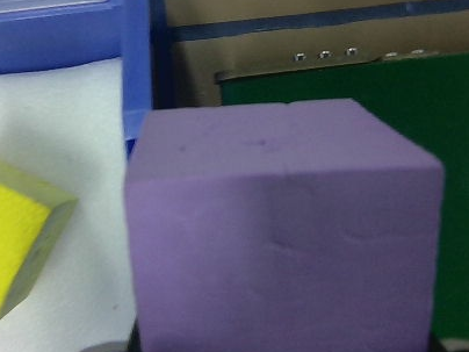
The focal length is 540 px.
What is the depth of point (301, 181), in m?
0.096
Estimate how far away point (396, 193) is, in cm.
9.7
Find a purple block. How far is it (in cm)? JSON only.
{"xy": [283, 221], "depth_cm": 9.7}
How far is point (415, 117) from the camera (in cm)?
27.9
